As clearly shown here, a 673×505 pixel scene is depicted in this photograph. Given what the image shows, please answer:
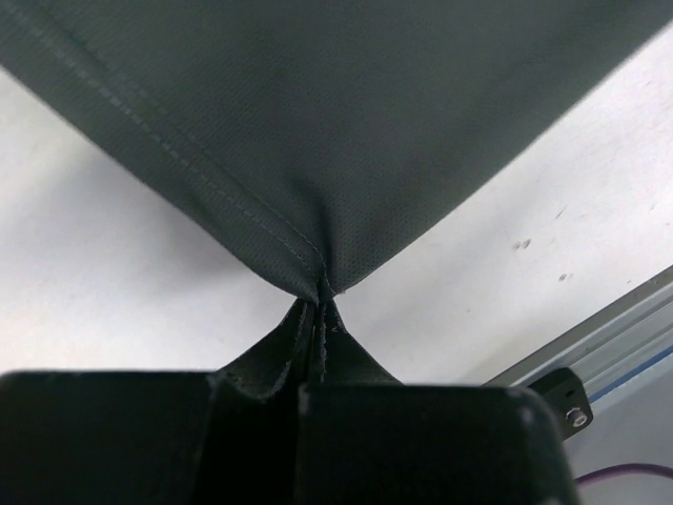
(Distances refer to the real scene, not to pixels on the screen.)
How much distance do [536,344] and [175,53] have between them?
23.5 cm

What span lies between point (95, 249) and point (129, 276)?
15mm

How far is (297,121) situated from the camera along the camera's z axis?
0.453ft

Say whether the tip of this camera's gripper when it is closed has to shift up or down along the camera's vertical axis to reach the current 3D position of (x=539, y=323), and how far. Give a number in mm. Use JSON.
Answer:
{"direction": "down", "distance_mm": 21}

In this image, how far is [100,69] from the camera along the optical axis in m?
0.12

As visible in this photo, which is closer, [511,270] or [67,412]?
[67,412]

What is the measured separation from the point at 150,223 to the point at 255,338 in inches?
2.68

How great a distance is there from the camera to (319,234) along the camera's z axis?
155 mm

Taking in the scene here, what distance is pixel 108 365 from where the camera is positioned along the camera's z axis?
6.62 inches

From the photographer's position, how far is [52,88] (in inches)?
4.55

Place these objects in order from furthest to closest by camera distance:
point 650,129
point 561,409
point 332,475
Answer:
point 561,409, point 650,129, point 332,475

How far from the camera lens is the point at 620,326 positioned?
0.25 metres

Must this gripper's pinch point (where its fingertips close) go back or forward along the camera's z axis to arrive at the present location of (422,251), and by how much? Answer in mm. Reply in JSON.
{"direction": "forward", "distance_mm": 33}

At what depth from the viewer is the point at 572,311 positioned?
0.23m

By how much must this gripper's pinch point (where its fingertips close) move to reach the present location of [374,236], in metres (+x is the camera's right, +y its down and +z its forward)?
(0.021, -0.025, 0.011)

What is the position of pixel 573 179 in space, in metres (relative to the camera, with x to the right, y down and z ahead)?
(0.108, -0.034, 0.184)

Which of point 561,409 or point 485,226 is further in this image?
point 561,409

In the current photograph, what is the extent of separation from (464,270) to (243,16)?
14.0 centimetres

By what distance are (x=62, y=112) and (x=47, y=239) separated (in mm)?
43

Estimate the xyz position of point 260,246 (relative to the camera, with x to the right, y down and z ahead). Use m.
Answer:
(-0.027, -0.003, 0.151)

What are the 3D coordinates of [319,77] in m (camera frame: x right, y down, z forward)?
(-0.005, -0.057, 0.132)

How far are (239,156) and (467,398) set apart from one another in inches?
4.88

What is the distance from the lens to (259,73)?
0.419 feet

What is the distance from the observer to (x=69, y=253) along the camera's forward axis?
14.0cm

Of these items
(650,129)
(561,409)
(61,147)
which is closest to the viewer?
(61,147)

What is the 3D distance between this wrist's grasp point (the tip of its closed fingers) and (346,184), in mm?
45
